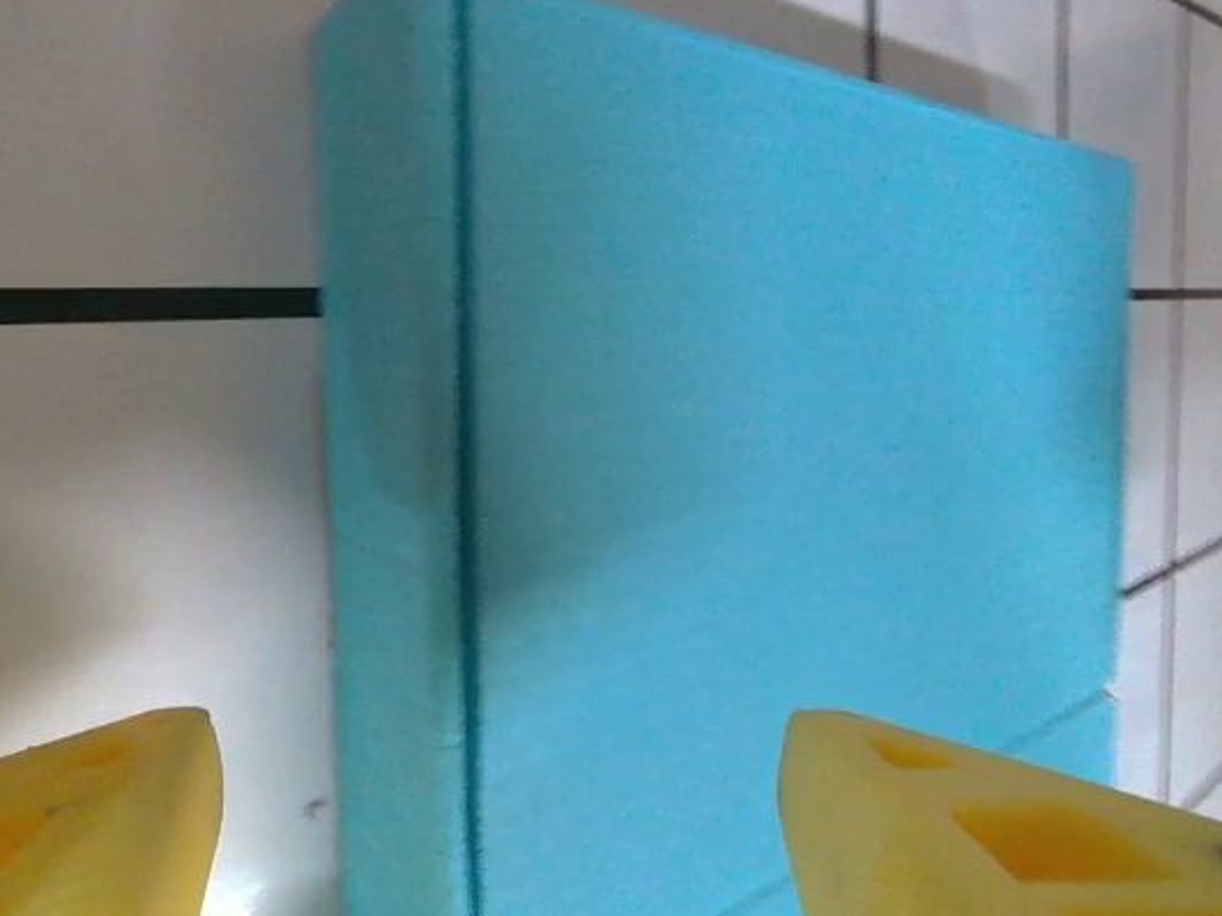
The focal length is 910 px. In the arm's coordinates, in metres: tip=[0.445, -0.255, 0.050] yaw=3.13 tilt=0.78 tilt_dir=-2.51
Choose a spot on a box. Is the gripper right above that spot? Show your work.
Box: pixel (739, 507)
Where the gripper would land: (412, 711)
Gap right in the picture ~ 0.051 m
Gap up in the picture ~ 0.021 m
Picture right, in the arm's axes = (cos(yaw), sin(yaw)) = (cos(3.13), sin(3.13)) = (-1.000, 0.012)
Picture up, in the arm's axes = (-sin(yaw), cos(yaw)) = (-0.012, -1.000)
Move = gap right * picture right + gap up * picture up = 0.051 * (-1.000, 0.012) + 0.021 * (-0.012, -1.000) = (-0.051, -0.020) m
New position = tip + move = (0.445, -0.255) + (-0.051, -0.020) = (0.394, -0.275) m
Length of the move = sqrt((-0.051)**2 + (-0.020)**2) = 0.055 m
Lined up (within 0.02 m)? 0.055 >= 0.02, so no
